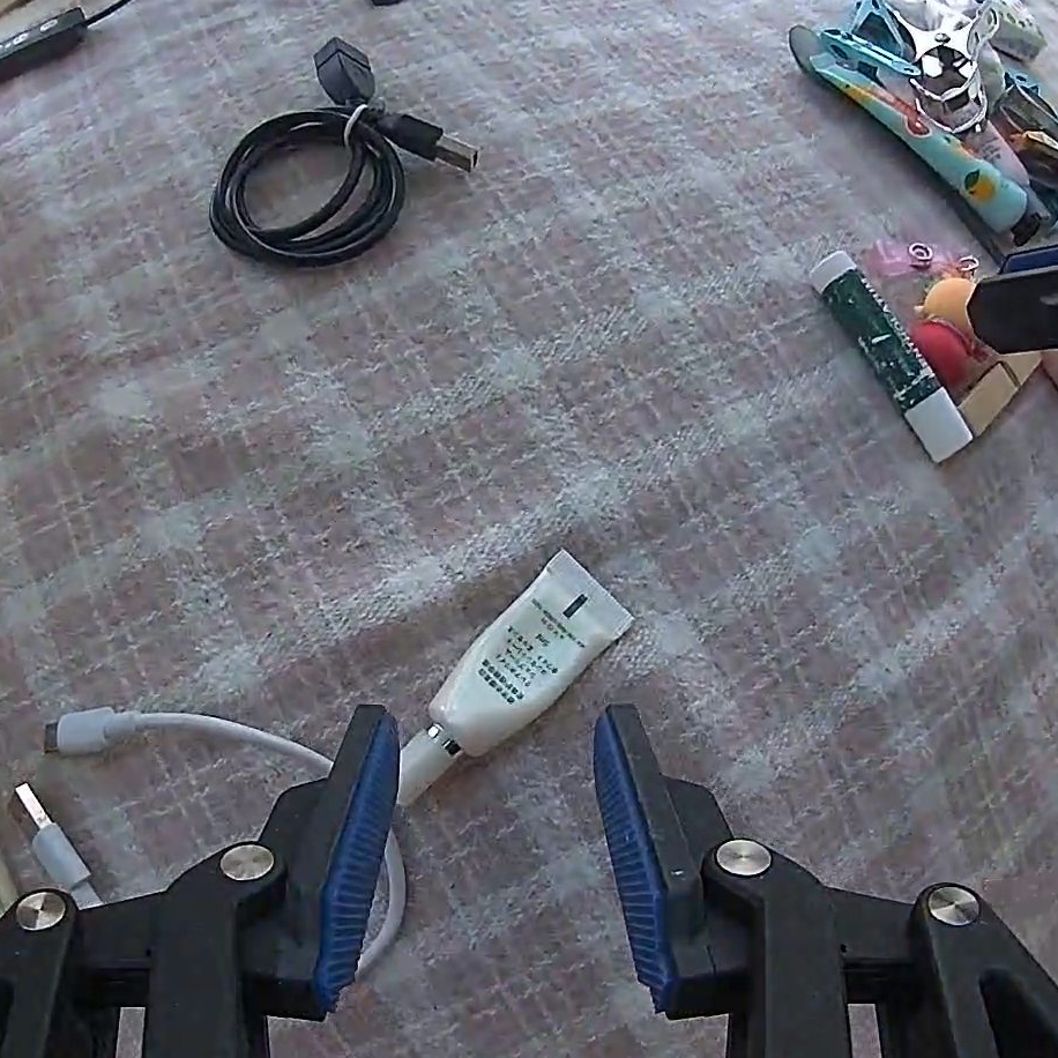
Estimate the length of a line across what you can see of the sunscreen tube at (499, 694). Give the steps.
Physical size ≈ 2.1 cm
Opposite edges: (462, 657), (527, 722)
Size in the image = √((527 − 462)² + (722 − 657)²) = 92 px
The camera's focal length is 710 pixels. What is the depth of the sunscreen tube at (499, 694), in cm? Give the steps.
Depth = focal length × physical size / size in the image = 710 × 2.1 / 92 = 16.2 cm
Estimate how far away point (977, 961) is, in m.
0.052
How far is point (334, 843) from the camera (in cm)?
8.3
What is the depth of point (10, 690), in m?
0.150
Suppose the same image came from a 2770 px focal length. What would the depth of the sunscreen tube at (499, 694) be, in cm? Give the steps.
Depth = focal length × physical size / size in the image = 2770 × 2.1 / 92 = 63.2 cm
